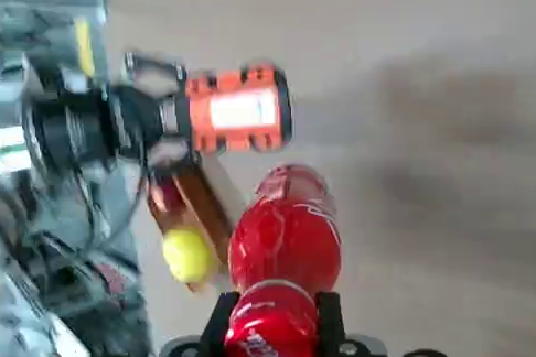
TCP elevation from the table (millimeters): 366
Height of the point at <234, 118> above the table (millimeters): 282
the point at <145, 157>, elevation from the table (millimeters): 310
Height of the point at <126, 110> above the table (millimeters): 320
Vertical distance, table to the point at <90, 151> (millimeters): 348
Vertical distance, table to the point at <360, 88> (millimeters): 0
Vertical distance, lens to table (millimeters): 456
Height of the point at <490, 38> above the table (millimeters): 0
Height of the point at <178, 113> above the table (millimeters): 296
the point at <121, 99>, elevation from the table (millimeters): 319
